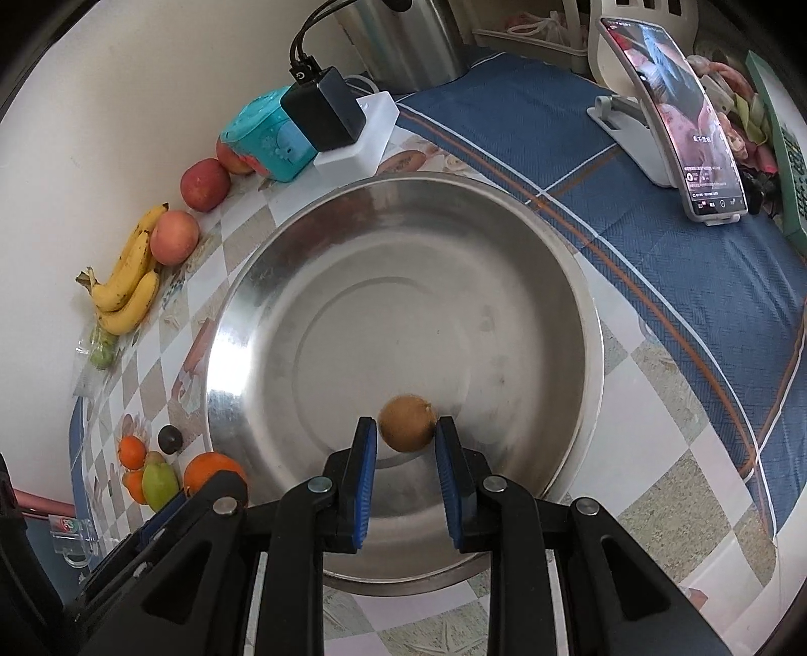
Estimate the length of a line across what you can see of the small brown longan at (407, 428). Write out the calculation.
Actual span ≈ 2.5 cm
Edges: (407, 394), (407, 453)
Span in pixels = 453 - 394 = 59 px
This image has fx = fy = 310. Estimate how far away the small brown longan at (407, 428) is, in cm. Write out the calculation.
Depth = focal length * actual span / span in pixels = 310 * 2.5 / 59 = 13.1 cm
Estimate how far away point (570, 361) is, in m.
0.117
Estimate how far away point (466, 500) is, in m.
0.073
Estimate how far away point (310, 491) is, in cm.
7.5
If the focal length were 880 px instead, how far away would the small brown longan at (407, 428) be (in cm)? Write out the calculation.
Depth = focal length * actual span / span in pixels = 880 * 2.5 / 59 = 37.3 cm
